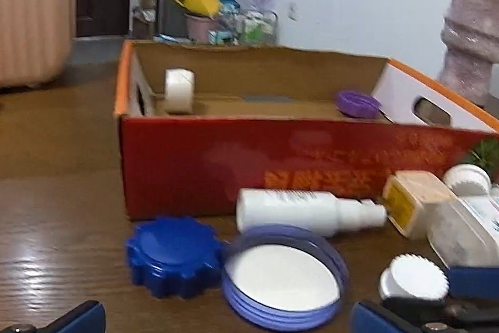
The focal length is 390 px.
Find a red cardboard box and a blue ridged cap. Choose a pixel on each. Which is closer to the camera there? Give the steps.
Red cardboard box: pixel (265, 125), depth ≈ 21.9 cm
Blue ridged cap: pixel (172, 255), depth ≈ 19.2 cm
Comparison: 19.2 < 21.9
Closer to the camera: blue ridged cap
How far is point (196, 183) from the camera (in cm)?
23.2
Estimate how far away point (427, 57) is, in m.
0.959
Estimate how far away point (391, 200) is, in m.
0.259
